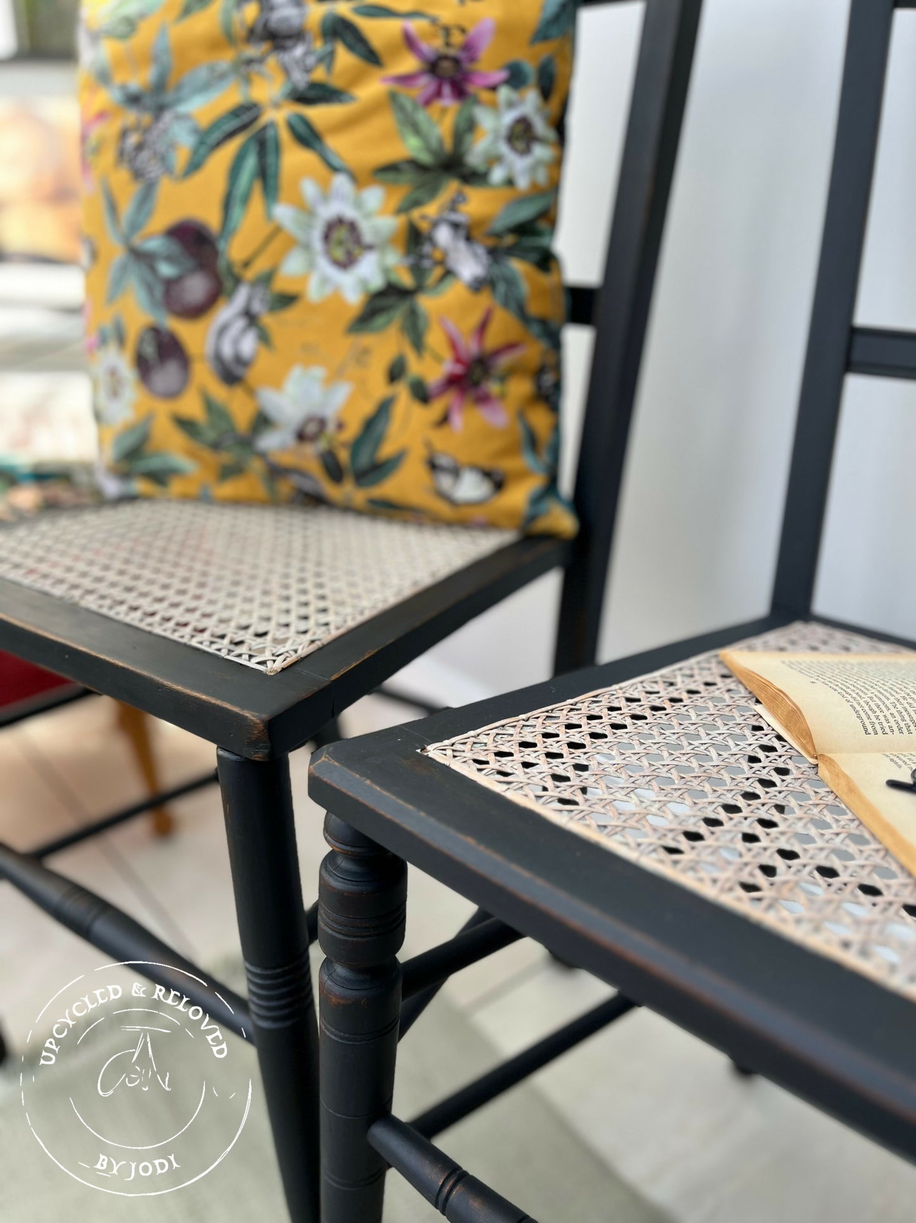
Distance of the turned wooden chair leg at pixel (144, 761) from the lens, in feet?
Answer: 5.7
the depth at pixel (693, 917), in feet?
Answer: 2.5
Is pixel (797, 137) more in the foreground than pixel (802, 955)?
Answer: No.
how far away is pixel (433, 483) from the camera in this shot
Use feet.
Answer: 4.0
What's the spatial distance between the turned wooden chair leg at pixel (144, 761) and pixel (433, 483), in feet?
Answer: 2.3
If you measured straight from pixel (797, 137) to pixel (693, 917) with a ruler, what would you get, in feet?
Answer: 2.7
